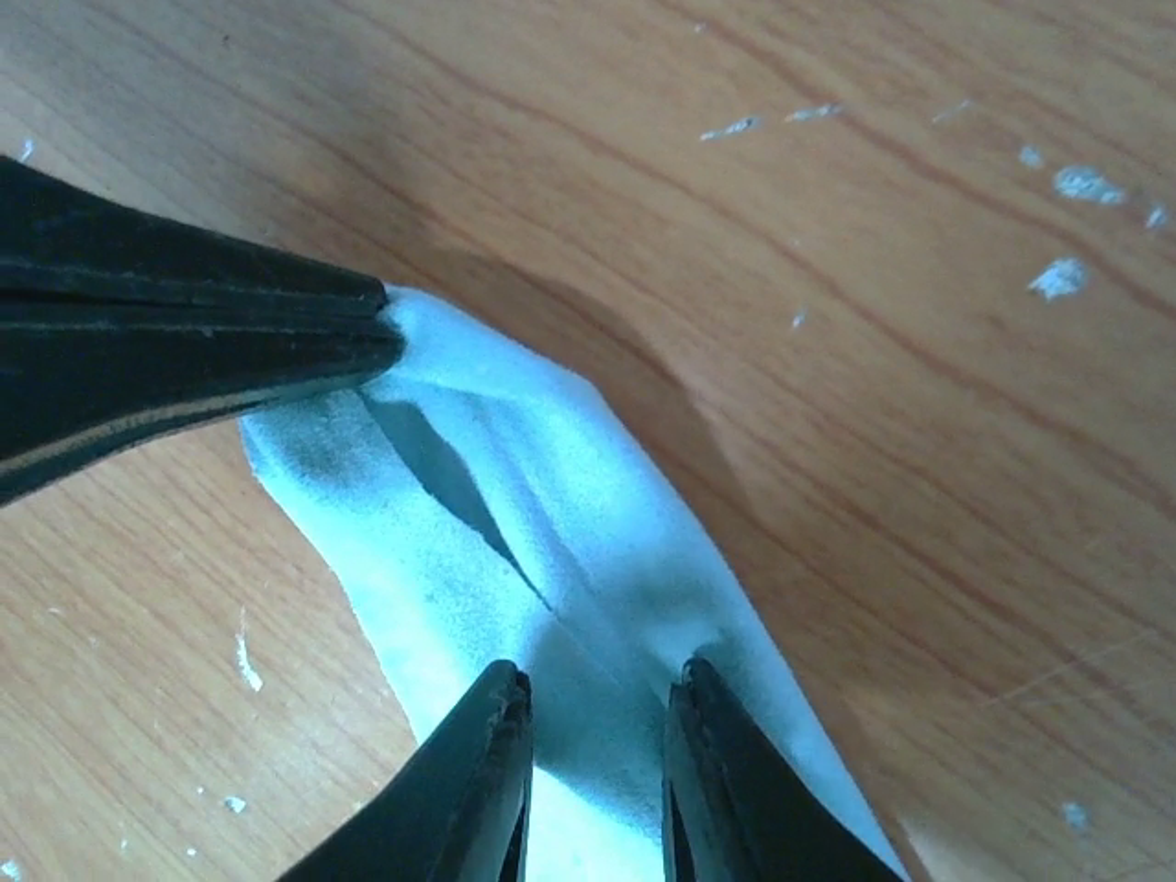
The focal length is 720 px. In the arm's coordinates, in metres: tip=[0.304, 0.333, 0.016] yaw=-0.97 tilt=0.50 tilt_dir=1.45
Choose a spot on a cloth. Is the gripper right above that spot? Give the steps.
Cloth: at (487, 515)
Where the gripper would land: (604, 675)
Error right in the image: about -0.017 m
Error up in the image: about 0.020 m
Image right, in the arm's axes = (cos(yaw), sin(yaw)) = (cos(-0.97), sin(-0.97)) = (0.565, -0.825)
Image up, in the arm's axes = (-sin(yaw), cos(yaw)) = (0.825, 0.565)
Move = error right * image right + error up * image up = -0.017 * (0.565, -0.825) + 0.020 * (0.825, 0.565) = (0.007, 0.025) m
Goal = tip + move = (0.304, 0.333) + (0.007, 0.025) = (0.311, 0.358) m
Distance to move = sqrt(0.007^2 + 0.025^2) = 0.026 m
Lined up (within 0.02 m)? 0.026 >= 0.02, so no
